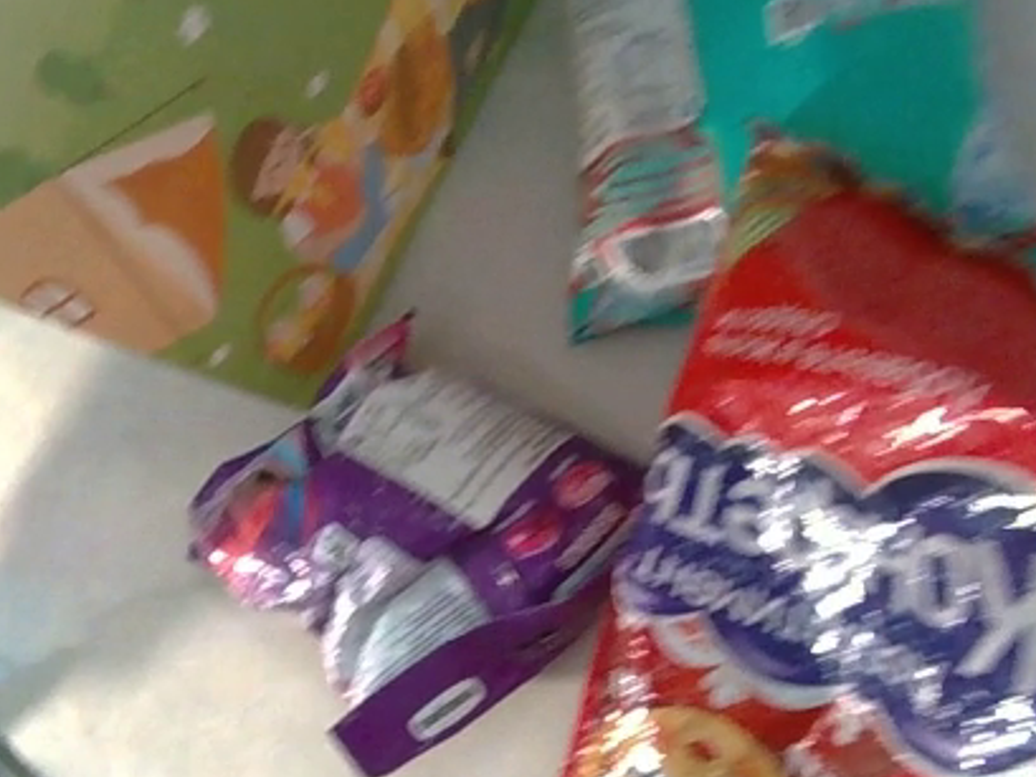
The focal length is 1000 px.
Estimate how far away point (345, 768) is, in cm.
35.4
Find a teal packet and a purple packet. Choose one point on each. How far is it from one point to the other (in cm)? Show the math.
Teal packet: at (728, 29), depth ≈ 27.6 cm
Purple packet: at (442, 532), depth ≈ 29.3 cm
Difference across the image ≈ 16.2 cm
Depth difference = 29.3 − 27.6 = 1.7 cm
Total distance = √(difference across the image² + depth difference²) = √(16.2² + 1.7²) = 16.3 cm
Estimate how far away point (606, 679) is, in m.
0.253
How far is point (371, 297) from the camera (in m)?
0.365
